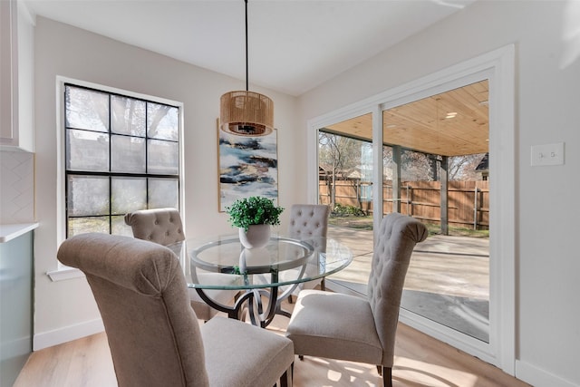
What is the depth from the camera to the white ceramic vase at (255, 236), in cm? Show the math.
Opposite edges: (238, 236), (270, 236)
Actual size across the view ~ 22.7 cm
Size in pixels = 270 - 238 = 32 px
Focal length ~ 250 px
Distance = focal length * actual size / size in pixels = 250 * 22.7 / 32 = 177.3 cm
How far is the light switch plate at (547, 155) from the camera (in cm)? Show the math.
Opposite edges: (530, 154), (564, 154)
Actual size across the view ~ 20.2 cm
Size in pixels = 564 - 530 = 34 px
Distance = focal length * actual size / size in pixels = 250 * 20.2 / 34 = 148.5 cm
